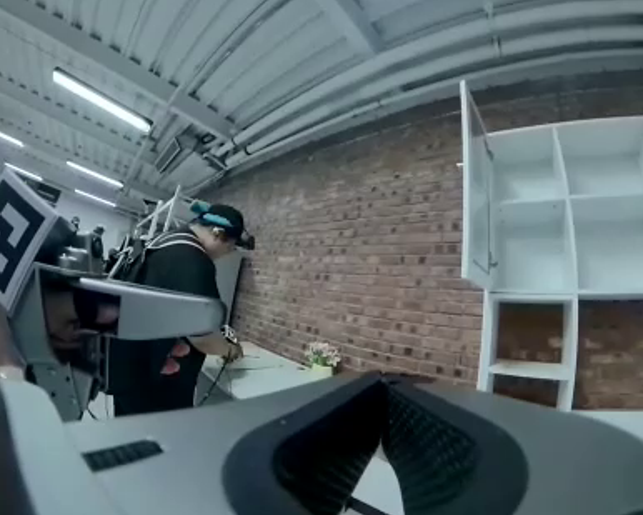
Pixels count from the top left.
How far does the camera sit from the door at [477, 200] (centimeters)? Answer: 59.8 centimeters.
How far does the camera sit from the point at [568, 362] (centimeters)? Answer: 51.2 centimeters.
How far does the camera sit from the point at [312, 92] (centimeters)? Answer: 157.0 centimeters.
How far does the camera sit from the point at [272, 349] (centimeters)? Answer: 187.6 centimeters.
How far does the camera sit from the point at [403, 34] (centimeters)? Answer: 127.0 centimeters.
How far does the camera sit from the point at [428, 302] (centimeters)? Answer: 114.6 centimeters.
